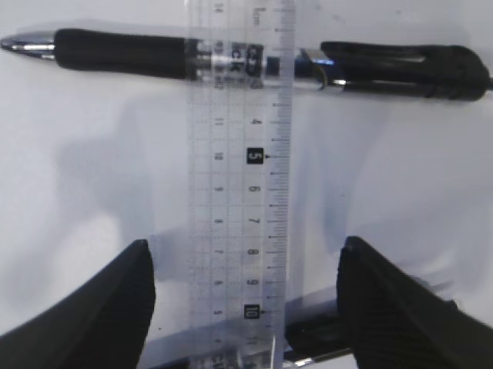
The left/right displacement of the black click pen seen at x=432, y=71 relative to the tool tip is 56mm to the right.
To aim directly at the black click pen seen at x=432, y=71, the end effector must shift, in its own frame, up.
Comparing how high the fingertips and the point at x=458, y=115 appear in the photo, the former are lower.
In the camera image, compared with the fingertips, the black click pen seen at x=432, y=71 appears higher.
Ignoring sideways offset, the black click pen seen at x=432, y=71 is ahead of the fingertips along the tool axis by 13mm.
